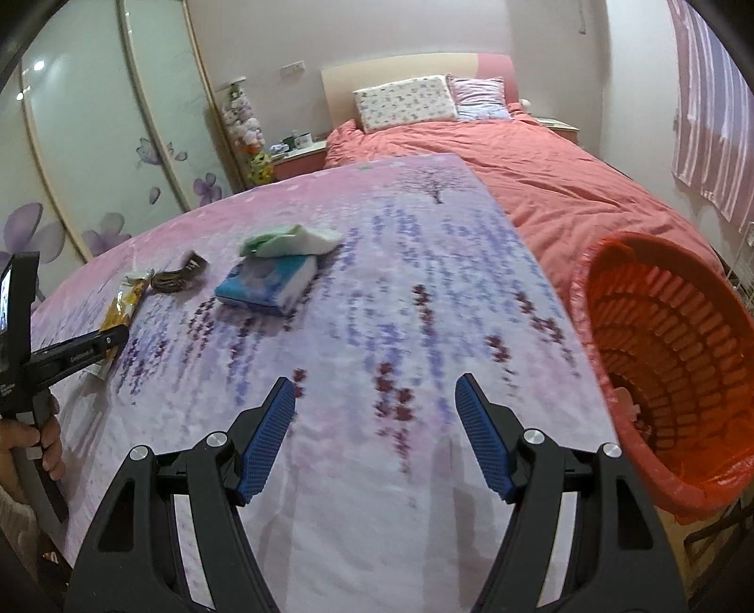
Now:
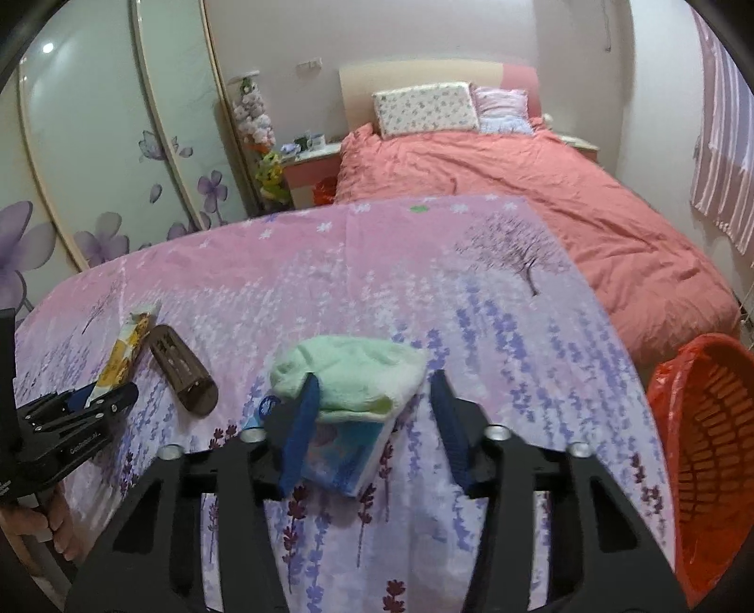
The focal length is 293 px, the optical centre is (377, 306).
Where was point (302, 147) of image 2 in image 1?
[290, 146]
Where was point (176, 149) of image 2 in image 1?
[172, 154]
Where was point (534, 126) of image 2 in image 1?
[511, 111]
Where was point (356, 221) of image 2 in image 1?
[316, 181]
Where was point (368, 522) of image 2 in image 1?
[288, 331]
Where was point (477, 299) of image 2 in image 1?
[391, 210]
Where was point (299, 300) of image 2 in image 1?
[268, 228]
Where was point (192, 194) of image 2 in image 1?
[188, 195]
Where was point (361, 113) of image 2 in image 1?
[345, 111]
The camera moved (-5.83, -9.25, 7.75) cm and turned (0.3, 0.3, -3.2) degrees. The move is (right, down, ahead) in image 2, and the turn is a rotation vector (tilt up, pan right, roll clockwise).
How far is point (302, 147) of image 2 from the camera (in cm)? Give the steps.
In image 1: (290, 146)
Lens distortion: too large to triangulate
Depth ≈ 180.7 cm
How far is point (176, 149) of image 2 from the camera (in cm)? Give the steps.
In image 1: (172, 154)
Lens distortion: too large to triangulate
Depth ≈ 116.3 cm
